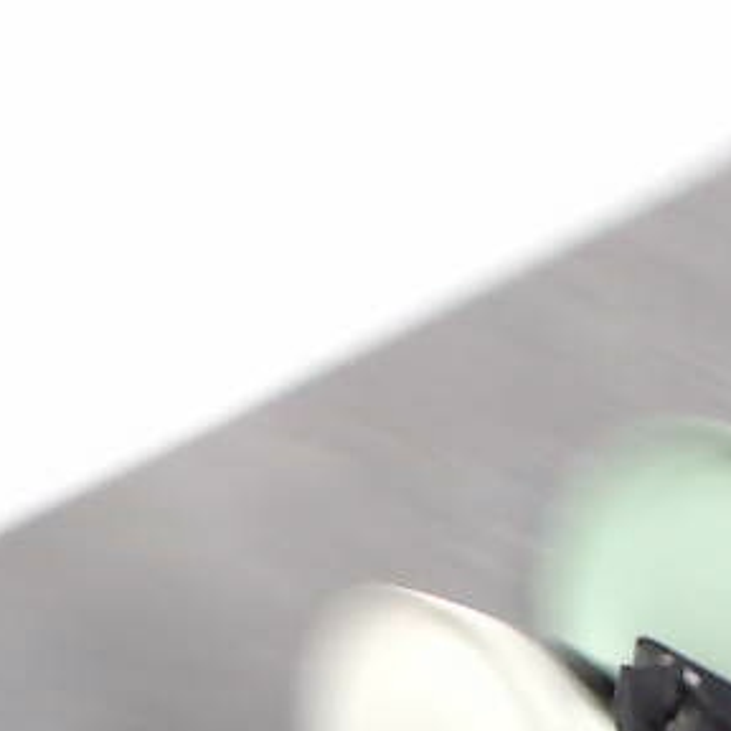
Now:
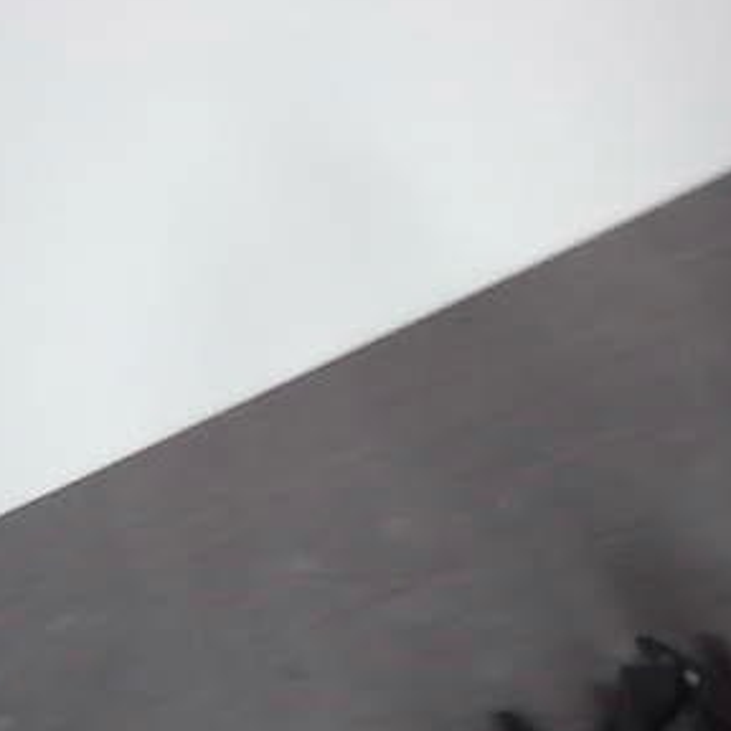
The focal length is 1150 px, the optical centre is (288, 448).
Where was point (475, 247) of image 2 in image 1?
out of view
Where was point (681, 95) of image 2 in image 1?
[176, 306]
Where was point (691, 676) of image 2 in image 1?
on the gripper
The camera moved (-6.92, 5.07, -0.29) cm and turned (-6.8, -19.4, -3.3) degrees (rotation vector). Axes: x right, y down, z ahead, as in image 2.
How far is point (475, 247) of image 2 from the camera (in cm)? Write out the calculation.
In image 1: out of view, so can't triangulate
Depth ≈ 89.7 cm
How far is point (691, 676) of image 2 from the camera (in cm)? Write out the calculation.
In image 1: it moves with the camera, so can't triangulate
Depth ≈ 11.9 cm
